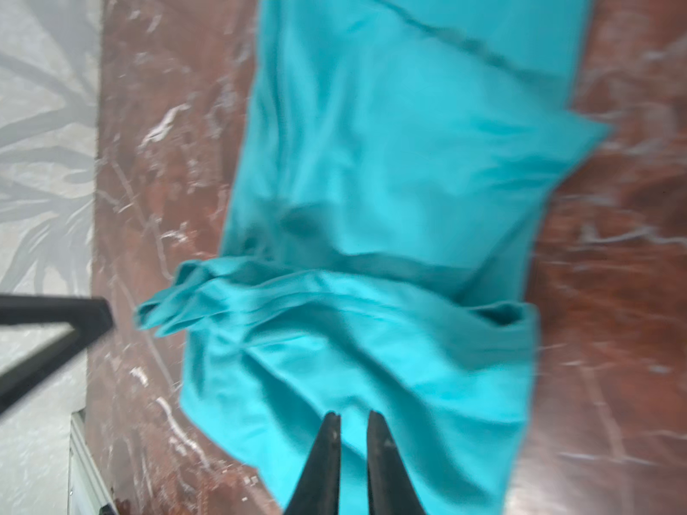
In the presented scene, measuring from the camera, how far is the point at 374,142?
0.495 ft

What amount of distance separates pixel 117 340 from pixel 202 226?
276 mm

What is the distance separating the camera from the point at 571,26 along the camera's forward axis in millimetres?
106

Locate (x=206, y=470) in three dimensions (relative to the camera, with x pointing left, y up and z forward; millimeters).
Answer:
(131, -191, 281)

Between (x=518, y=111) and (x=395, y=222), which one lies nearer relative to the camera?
(x=518, y=111)

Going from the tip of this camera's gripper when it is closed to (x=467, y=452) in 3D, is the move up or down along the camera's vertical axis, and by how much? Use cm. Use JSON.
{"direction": "down", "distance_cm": 2.5}

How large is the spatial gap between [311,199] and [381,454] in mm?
130

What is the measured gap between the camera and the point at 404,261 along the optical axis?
141mm

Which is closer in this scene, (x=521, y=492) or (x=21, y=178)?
(x=521, y=492)

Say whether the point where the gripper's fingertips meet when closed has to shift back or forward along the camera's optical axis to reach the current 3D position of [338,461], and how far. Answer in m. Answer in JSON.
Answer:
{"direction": "back", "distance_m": 0.022}

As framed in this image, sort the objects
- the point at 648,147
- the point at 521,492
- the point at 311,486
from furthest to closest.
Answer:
1. the point at 521,492
2. the point at 648,147
3. the point at 311,486

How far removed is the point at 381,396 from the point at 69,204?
633 mm

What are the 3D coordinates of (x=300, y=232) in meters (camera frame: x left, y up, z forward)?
(0.026, 0.014, 0.177)

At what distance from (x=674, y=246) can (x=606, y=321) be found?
0.031m

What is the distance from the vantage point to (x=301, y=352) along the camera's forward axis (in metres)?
0.159

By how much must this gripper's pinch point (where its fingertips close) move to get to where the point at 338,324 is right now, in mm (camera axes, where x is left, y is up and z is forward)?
(4, 18, 57)

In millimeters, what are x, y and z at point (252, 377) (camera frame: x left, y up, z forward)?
(57, -70, 183)

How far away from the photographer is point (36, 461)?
0.564 metres

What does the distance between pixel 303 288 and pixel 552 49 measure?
5.60 inches

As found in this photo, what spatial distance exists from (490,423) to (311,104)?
174mm

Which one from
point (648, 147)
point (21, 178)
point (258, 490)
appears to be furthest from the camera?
point (21, 178)

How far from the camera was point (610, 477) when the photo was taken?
0.344 feet

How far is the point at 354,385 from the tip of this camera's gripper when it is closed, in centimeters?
4.7

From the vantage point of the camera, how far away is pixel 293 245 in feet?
0.582

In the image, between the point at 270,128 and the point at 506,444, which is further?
the point at 270,128

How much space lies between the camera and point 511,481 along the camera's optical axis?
0.124 meters

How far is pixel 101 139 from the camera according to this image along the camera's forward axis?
43.9 cm
